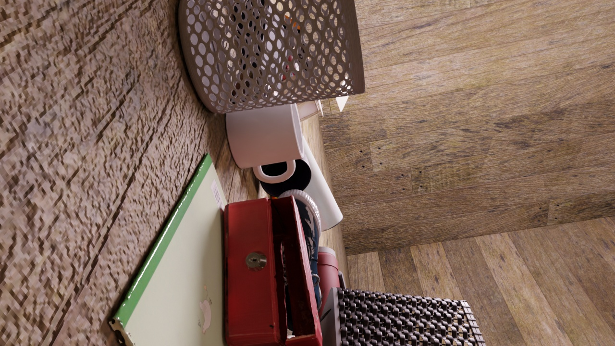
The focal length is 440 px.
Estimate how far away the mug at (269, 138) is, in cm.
62.2
